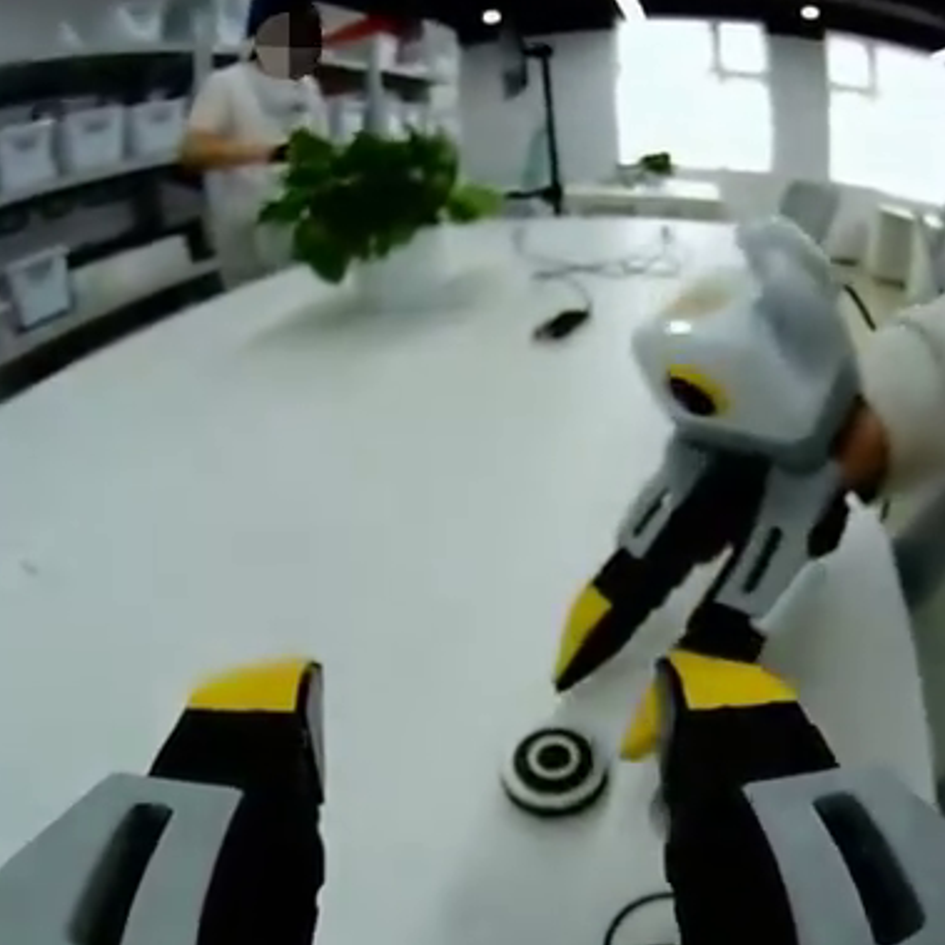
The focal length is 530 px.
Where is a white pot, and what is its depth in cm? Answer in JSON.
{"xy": [407, 278], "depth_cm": 79.0}
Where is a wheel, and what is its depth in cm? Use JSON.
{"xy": [557, 776], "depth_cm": 16.5}
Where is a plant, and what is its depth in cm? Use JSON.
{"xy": [357, 198], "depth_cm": 68.4}
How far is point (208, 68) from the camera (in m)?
1.82
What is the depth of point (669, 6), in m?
3.76
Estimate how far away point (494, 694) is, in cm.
22.3
